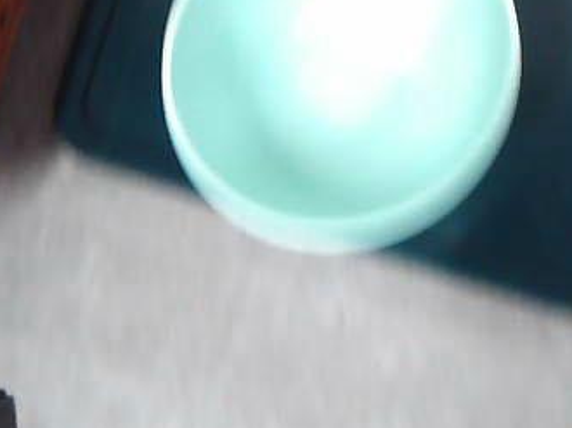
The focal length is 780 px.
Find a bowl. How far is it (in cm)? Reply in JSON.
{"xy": [340, 56], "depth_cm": 31.4}
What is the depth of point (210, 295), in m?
0.32
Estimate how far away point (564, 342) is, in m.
0.29
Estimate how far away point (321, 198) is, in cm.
27.8
